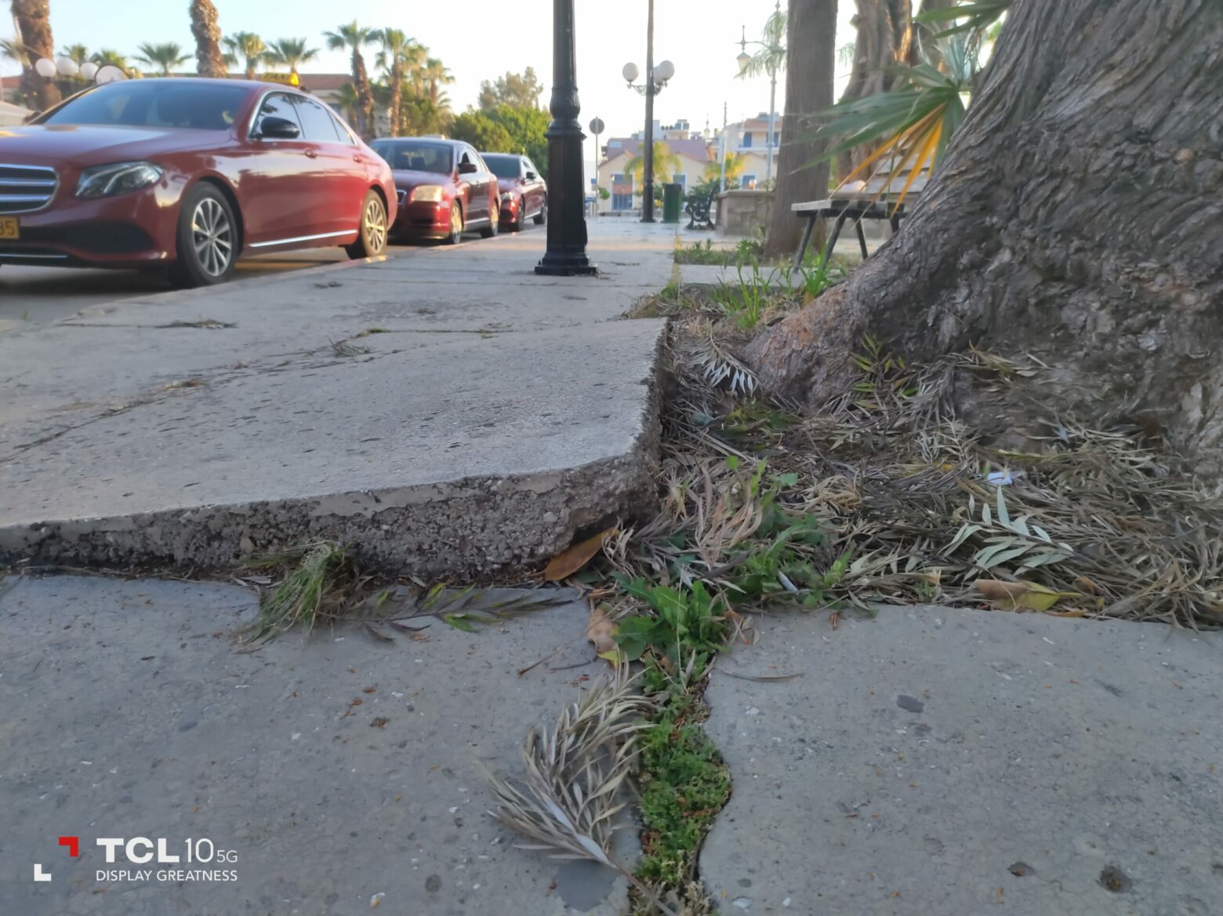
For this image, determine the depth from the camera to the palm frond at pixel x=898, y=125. 4.53 m
